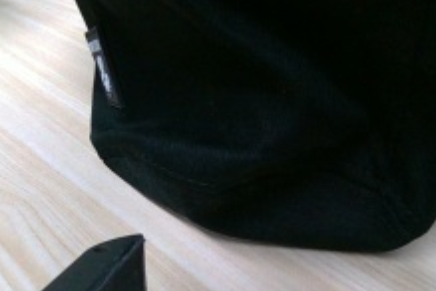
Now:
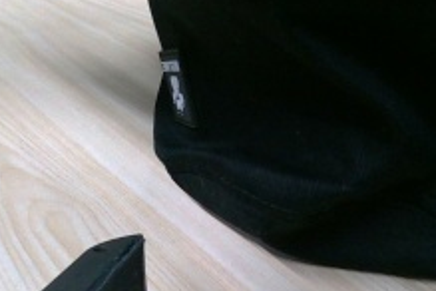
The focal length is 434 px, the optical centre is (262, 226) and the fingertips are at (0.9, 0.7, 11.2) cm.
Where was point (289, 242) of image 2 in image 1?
[222, 221]
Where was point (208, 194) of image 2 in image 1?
[136, 176]
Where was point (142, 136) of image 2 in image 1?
[85, 129]
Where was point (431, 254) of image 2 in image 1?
[360, 225]
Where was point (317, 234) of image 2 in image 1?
[245, 210]
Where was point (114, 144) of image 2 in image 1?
[57, 139]
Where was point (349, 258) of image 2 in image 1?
[285, 234]
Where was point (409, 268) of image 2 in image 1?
[343, 241]
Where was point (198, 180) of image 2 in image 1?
[125, 163]
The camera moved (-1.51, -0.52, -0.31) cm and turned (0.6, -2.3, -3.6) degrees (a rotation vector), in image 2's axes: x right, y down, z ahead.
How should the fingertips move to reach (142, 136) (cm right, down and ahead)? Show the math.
Match in image 1: (85, 129)
Lens distortion: small
Corrected for the turn = (85, 129) rotated by (-0.6, 2.3, 3.6) degrees = (112, 125)
Shift in x = 112 - 142 = -30 px
Pixels from centre = 112 - 262 = -150 px
Depth = (focal length × move right - pixels from centre × move ahead) / shift = (434 × (-1.51) - (-150) × (-0.31)) / (-30) = (-655.34 - 46.5) / (-30) = -701.84 / (-30) = 23.4 cm
Right of the camera = (x - centre x) × depth / focal length = (142 - 262) × 23.4 / 434 = -6.5 cm
Down from the camera = (y - centre y) × depth / focal length = (136 - 226) × 23.4 / 434 = -4.9 cm
From the fingertips = (right, down, depth) - fingertips = (-6.5, -4.9, 23.4) - (0.9, 0.7, 11.2) = (-7.4, -5.6, 12.2) cm
Between the fingers? no
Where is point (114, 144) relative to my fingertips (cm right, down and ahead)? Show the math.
Match in image 1: (57, 139)
Lens distortion: small
Corrected for the turn = (57, 139) rotated by (-0.6, 2.3, 3.6) degrees = (84, 133)
Shift in x = 84 - 114 = -30 px
Pixels from centre = 84 - 262 = -178 px
Depth = (focal length × move right - pixels from centre × move ahead) / shift = (434 × (-1.51) - (-178) × (-0.31)) / (-30) = (-655.34 - 55.18) / (-30) = -710.52 / (-30) = 23.7 cm
Right of the camera = (x - centre x) × depth / focal length = (114 - 262) × 23.7 / 434 = -8.1 cm
Down from the camera = (y - centre y) × depth / focal length = (144 - 226) × 23.7 / 434 = -4.5 cm
From the fingertips = (right, down, depth) - fingertips = (-8.1, -4.5, 23.7) - (0.9, 0.7, 11.2) = (-9.0, -5.2, 12.5) cm
Between the fingers? no
